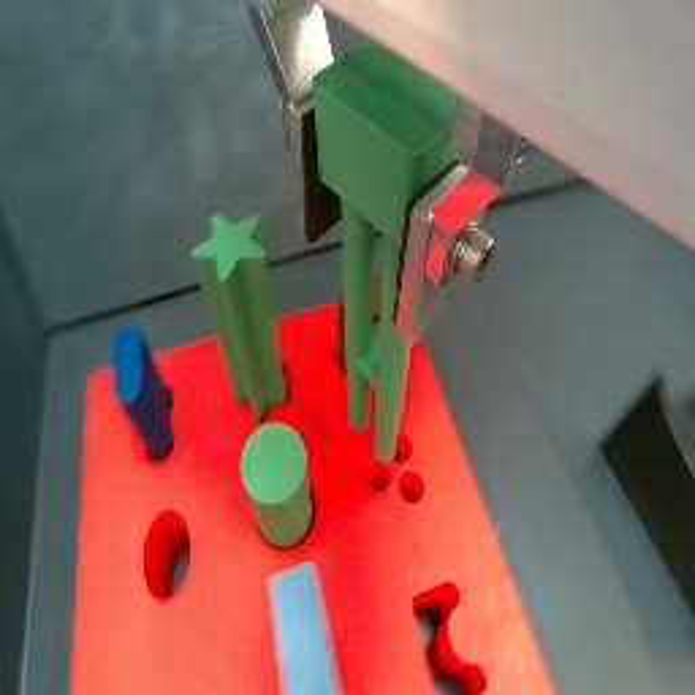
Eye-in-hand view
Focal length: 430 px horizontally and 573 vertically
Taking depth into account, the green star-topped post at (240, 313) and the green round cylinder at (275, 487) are 7 cm apart.
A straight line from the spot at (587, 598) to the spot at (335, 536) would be 17 cm long.
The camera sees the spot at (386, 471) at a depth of 26 cm.
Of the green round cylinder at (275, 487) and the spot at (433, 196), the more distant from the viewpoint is the green round cylinder at (275, 487).
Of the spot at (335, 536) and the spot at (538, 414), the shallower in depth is the spot at (335, 536).
